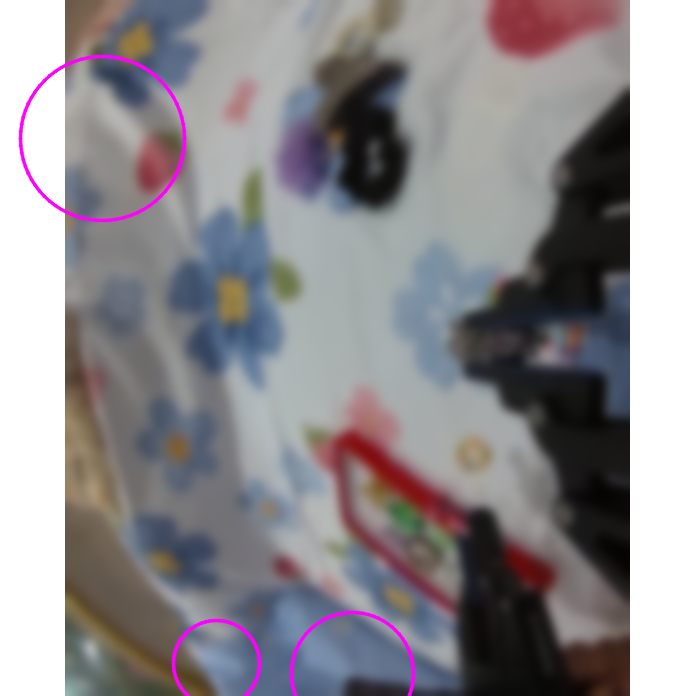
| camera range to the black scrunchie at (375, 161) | 8.5 inches. |
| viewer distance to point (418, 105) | 7.1 inches. |
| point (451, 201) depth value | 7.7 inches. |
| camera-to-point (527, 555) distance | 8.6 inches. |
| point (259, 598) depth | 26.3 inches. |
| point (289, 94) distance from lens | 11.1 inches. |
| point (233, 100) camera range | 14.4 inches. |
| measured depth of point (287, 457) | 21.1 inches. |
